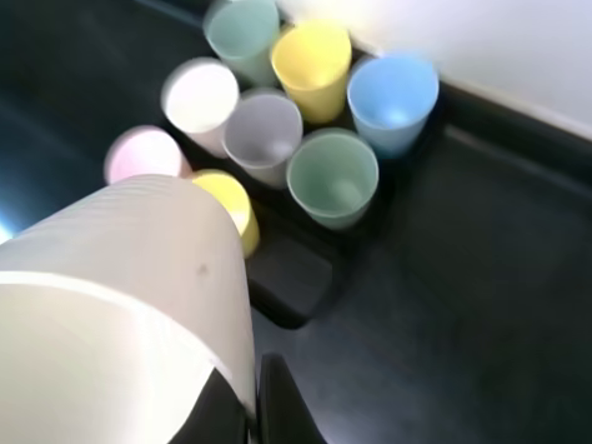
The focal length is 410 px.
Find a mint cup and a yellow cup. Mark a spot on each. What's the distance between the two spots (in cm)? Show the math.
Mint cup: at (334, 171), depth ≈ 35.8 cm
Yellow cup: at (311, 53), depth ≈ 37.6 cm
Gap across the image ≈ 11.3 cm
Depth gap = 37.6 − 35.8 = 1.8 cm
Total distance = √(gap across the image² + depth gap²) = √(11.3² + 1.8²) = 11.4 cm
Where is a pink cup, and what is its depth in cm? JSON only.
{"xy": [145, 153], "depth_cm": 40.0}
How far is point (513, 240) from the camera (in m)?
0.361
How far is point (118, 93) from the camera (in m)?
0.527
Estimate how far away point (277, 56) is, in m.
0.375
